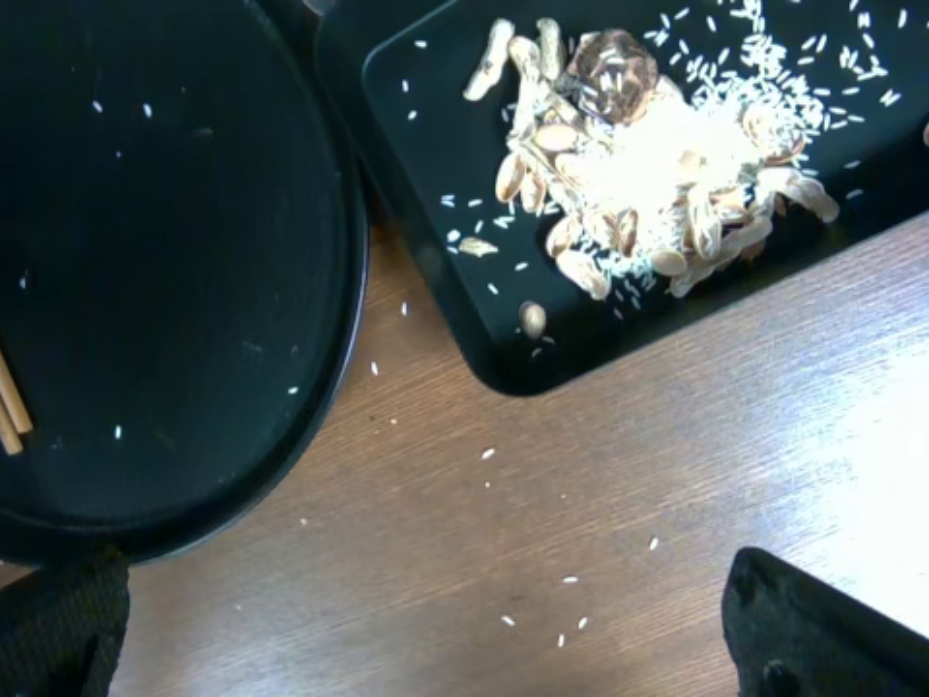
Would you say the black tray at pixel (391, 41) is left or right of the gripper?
Left.
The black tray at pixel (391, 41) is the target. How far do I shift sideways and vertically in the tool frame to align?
Left: 0.016 metres and up: 0.080 metres.
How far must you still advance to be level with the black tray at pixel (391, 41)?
About 0.257 metres.
